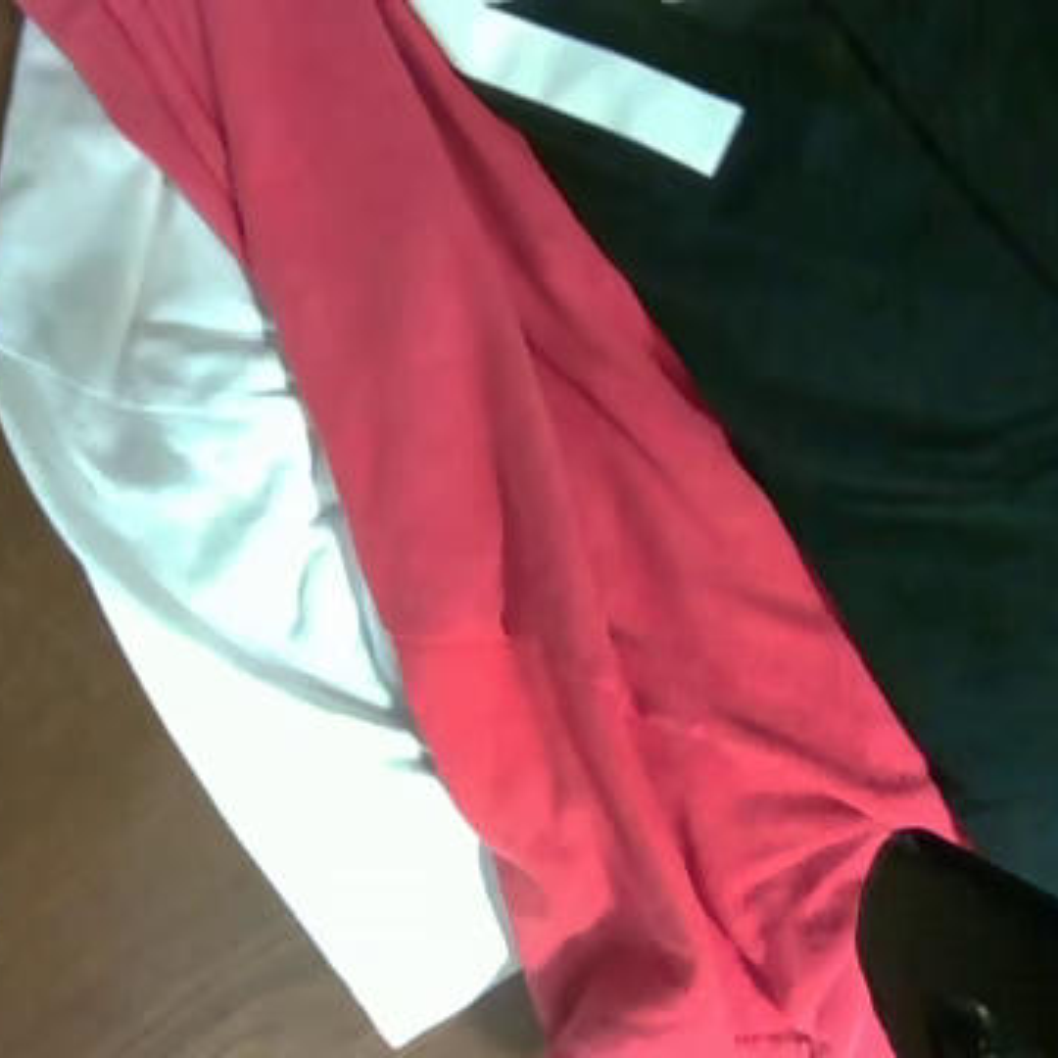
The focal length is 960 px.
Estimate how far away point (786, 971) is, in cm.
22.9
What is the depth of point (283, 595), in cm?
24.1
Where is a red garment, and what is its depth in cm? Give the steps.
Pixel: (677, 762)
Edge pixels: (364, 572), (694, 405)
Apparent size = √((694 − 364)² + (572 − 405)²) = 370 px
Physical size ≈ 8.6 cm
Distance from the camera = focal length × physical size ÷ apparent size = 960 × 8.6 ÷ 370 = 22.3 cm
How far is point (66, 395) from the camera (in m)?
0.23
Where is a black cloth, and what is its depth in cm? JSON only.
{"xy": [997, 280], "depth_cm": 19.8}
